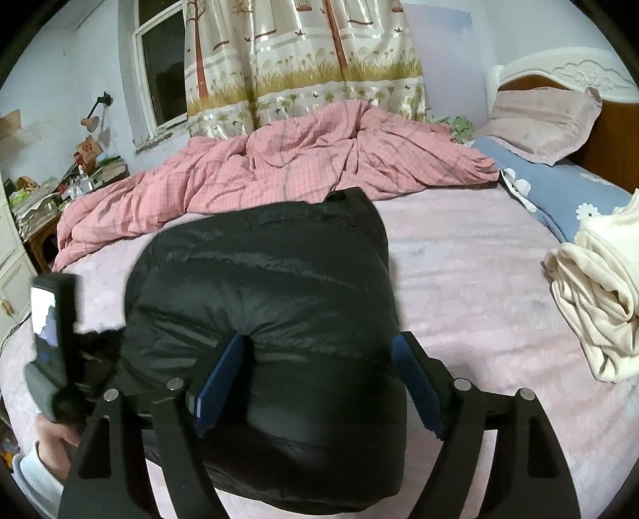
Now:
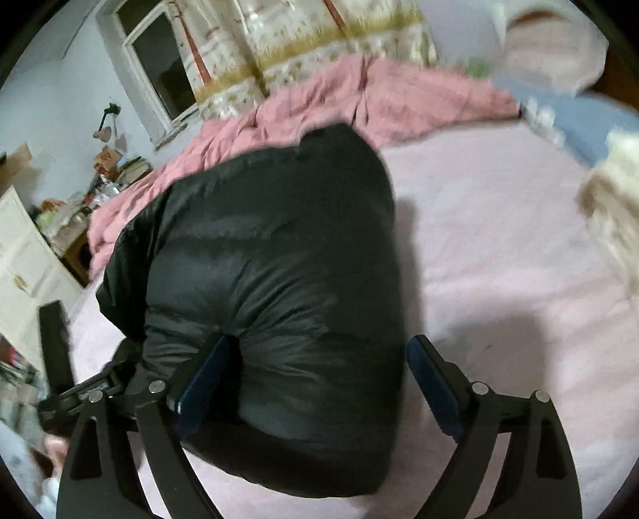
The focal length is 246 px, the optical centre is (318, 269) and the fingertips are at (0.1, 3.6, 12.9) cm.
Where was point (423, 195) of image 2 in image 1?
[407, 252]
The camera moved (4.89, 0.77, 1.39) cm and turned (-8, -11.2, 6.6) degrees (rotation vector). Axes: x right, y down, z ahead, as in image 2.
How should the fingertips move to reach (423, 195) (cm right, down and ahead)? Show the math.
Match in image 1: (407, 252)
Lens distortion: too large to triangulate
Depth by eye: about 27.1 cm
Right of the camera: about 12.7 cm
Down from the camera: about -9.0 cm
Offset = (right, down, depth) - fingertips = (12.7, -9.0, 27.1) - (0.1, 3.6, 12.9) = (12.6, -12.6, 14.2) cm
If I closed now, would that point be between the fingertips? no
